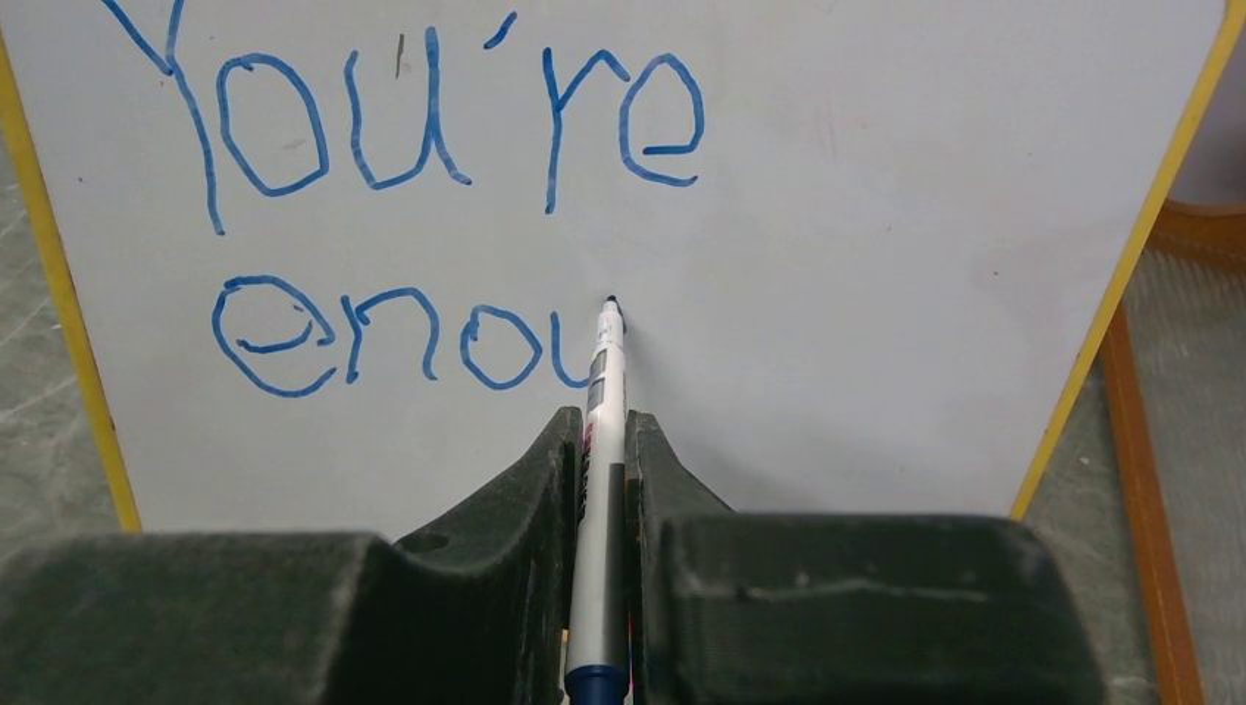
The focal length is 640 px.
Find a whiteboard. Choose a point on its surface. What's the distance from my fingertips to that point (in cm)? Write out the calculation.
Where the fingertips would meet: pixel (609, 430), depth ≈ 14.9 cm
Whiteboard: pixel (365, 191), depth ≈ 18.8 cm
Forward = object depth - fingertip depth = 18.8 - 14.9 = 3.9 cm
Right of the fingertips ≈ -7.4 cm
Down from the fingertips ≈ -6.6 cm
Distance = √(forward² + right² + down²) = √(3.9² + (-7.4)² + (-6.6)²) = 10.7 cm
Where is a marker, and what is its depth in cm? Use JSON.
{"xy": [598, 674], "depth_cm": 8.8}
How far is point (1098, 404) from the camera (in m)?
0.408
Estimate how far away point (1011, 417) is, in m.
0.241
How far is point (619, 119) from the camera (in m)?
0.186
